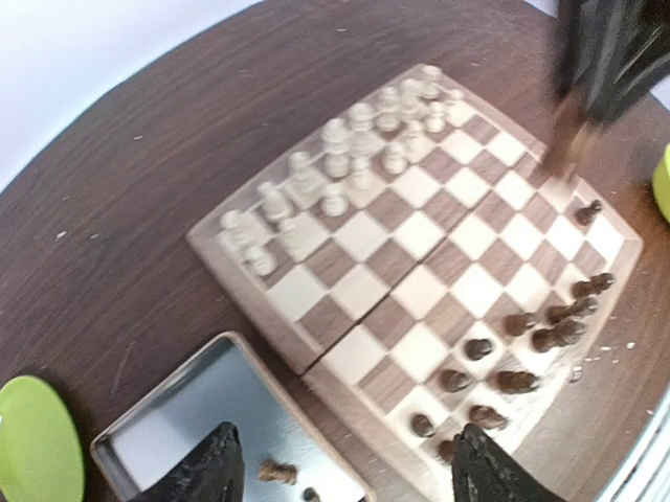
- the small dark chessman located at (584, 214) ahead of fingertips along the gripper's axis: 17.8 centimeters
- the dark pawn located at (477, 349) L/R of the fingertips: right
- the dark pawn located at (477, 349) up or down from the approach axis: down
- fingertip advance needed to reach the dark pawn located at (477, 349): 10.1 centimeters
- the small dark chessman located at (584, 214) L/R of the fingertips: right
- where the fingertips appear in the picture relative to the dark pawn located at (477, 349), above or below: below
